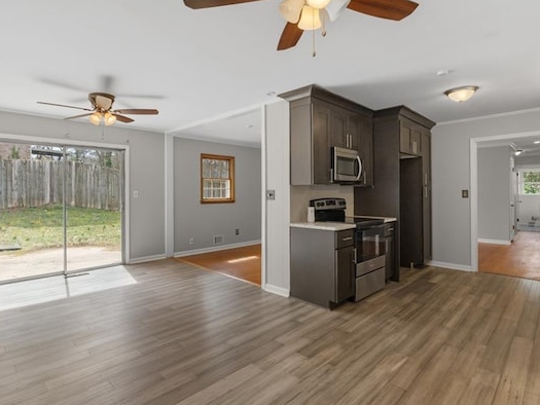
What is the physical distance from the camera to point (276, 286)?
4043 millimetres

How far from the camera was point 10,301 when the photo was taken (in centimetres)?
358

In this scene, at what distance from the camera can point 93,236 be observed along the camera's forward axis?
523cm

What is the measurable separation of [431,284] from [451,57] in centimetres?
299

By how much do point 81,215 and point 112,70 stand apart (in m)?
3.05

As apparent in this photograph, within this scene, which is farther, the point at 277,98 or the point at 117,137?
the point at 117,137

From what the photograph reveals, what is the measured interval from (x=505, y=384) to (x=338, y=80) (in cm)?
298

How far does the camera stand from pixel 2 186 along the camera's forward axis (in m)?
4.27

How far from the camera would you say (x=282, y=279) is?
398 centimetres

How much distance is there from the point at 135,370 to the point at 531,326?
143 inches

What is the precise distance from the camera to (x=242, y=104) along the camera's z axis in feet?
14.0

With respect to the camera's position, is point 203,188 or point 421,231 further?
point 203,188

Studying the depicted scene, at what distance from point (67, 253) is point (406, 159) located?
5911 mm

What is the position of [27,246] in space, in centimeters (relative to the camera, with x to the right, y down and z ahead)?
(-379, 68, 458)

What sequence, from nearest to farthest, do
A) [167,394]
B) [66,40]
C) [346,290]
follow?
[167,394]
[66,40]
[346,290]

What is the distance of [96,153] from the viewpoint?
17.0 feet

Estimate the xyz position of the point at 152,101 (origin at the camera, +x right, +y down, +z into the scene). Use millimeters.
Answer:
(-1595, -1374, 4047)

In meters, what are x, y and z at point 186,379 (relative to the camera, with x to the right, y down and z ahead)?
(-0.59, 1.25, 2.15)

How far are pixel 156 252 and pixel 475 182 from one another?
5773 millimetres

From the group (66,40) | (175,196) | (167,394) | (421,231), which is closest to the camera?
(167,394)

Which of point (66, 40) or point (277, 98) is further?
point (277, 98)

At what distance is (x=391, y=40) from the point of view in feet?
8.31

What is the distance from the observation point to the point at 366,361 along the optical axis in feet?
8.01
